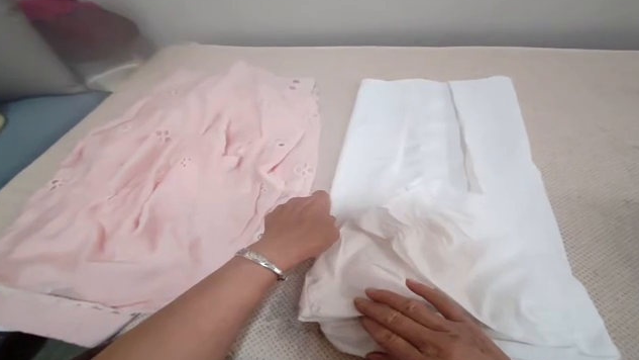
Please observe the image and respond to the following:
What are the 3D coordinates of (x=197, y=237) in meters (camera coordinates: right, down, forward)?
(-0.161, 0.102, 0.412)

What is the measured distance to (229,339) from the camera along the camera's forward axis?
0.848 ft

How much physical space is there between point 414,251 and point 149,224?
33.9 cm

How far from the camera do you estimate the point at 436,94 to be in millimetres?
581

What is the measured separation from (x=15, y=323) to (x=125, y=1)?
904 mm

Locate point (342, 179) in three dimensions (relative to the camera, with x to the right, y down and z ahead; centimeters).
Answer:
(3.3, 0.0, 46.7)

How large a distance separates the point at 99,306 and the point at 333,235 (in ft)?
0.969

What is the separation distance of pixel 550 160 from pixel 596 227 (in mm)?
138

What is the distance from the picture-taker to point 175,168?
491mm

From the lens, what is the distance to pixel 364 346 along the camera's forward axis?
30.5cm

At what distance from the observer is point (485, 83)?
0.580m

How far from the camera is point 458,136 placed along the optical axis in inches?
19.88

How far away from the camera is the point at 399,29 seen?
0.735 m

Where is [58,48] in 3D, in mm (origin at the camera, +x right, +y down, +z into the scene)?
(-560, -375, 686)

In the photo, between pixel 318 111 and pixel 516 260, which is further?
pixel 318 111

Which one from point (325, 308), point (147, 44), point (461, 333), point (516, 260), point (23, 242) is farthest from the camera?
point (147, 44)

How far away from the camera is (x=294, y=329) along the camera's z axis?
338 mm

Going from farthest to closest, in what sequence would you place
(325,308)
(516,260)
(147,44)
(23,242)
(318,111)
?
1. (147,44)
2. (318,111)
3. (23,242)
4. (516,260)
5. (325,308)

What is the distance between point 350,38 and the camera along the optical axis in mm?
745

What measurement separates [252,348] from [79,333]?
7.73 inches

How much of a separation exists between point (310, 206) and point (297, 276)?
11.6 cm

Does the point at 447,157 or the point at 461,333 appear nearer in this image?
the point at 461,333

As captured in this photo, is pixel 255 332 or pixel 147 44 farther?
pixel 147 44
